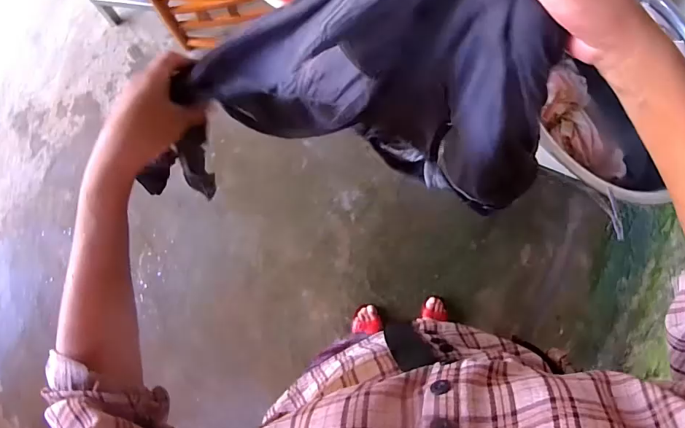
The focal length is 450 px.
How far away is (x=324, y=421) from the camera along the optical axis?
0.25 metres

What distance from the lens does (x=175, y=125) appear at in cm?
37.2

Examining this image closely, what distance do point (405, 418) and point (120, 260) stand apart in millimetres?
252

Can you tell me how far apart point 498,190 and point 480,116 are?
0.529 ft

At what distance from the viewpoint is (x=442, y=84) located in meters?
0.41

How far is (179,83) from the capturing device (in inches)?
14.85

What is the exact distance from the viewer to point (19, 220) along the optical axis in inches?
58.90

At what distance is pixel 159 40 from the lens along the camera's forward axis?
153.1 centimetres

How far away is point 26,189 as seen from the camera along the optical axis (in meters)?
1.49

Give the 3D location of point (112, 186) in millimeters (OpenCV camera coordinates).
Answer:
(-181, -16, 317)

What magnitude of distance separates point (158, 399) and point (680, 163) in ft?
1.44

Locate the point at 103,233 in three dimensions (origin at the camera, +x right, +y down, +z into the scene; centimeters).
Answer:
(-18.9, 1.9, 31.8)

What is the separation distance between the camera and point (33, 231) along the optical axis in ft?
4.89

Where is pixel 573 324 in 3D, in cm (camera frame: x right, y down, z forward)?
(77.7, 40.1, 137.5)

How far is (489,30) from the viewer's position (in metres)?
0.26
